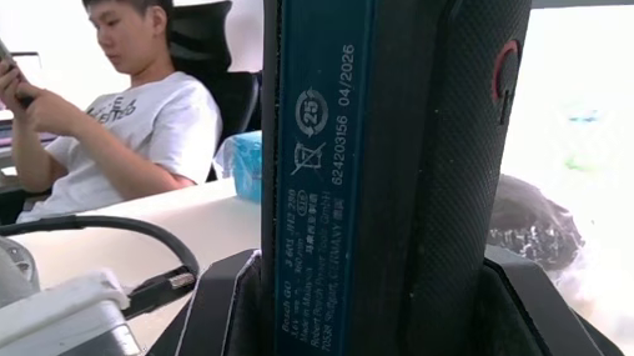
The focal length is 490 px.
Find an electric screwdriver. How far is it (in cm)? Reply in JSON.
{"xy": [395, 49], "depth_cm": 5.5}
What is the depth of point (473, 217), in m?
0.065
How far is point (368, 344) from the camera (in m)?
0.068
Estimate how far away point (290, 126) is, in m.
0.063
